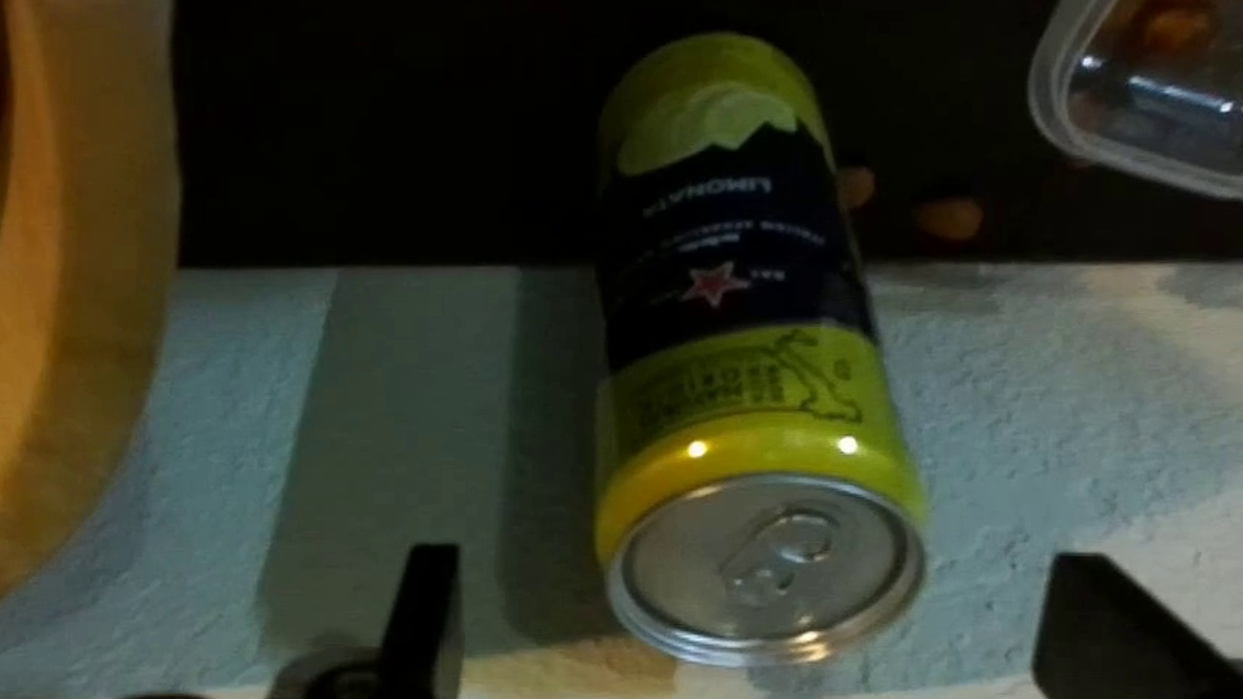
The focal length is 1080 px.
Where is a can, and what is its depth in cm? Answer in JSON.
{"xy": [762, 508], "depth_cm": 17.1}
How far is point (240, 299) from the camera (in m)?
0.313
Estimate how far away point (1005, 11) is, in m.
0.253
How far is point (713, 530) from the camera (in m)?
0.175
